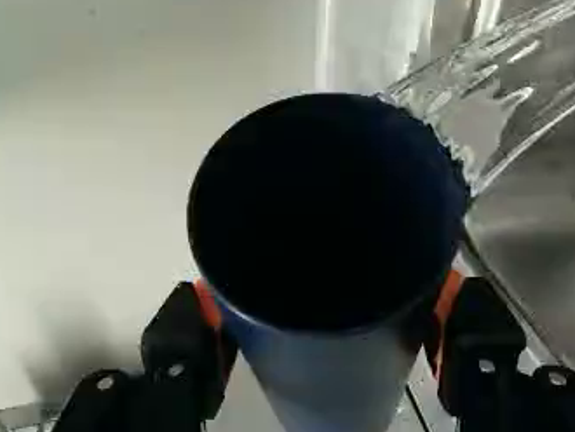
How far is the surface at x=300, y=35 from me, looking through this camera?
42.3 cm

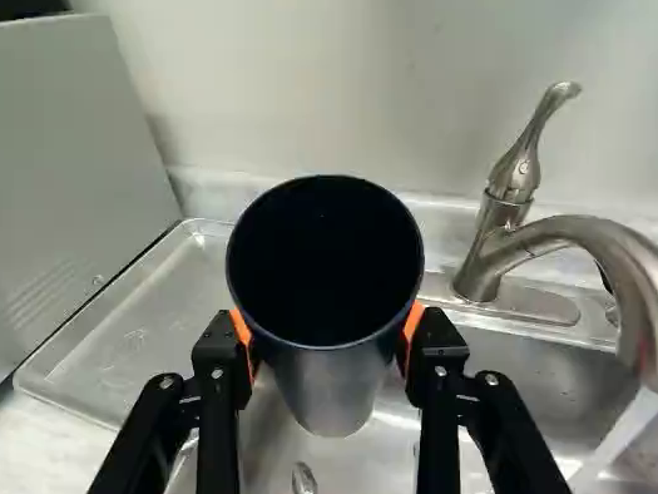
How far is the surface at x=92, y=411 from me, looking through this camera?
29.6 cm

